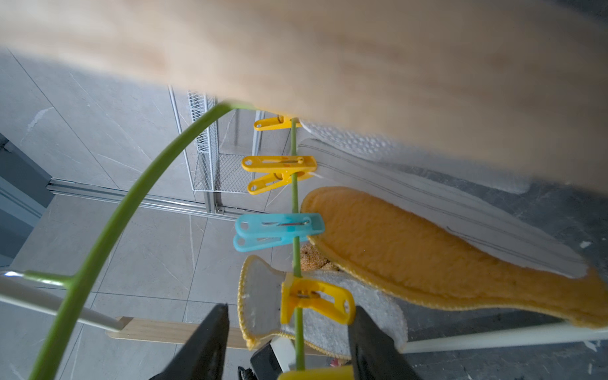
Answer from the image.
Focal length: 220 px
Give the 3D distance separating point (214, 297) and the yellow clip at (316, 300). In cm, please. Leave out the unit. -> 70.0
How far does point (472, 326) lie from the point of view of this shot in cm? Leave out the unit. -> 28.8
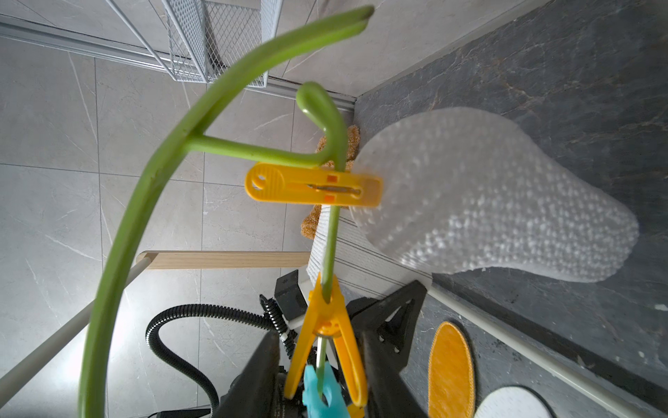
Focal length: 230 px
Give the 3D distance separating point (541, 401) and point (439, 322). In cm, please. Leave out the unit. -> 13.6
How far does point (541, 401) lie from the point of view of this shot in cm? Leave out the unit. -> 24.4
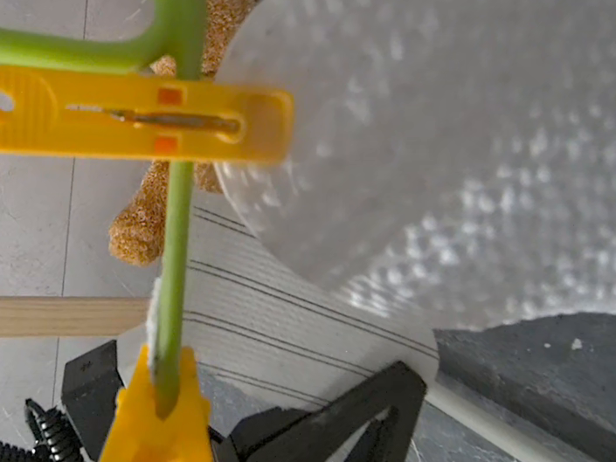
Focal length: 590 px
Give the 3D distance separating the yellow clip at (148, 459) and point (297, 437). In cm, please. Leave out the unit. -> 15.9
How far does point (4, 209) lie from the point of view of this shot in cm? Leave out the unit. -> 67.7
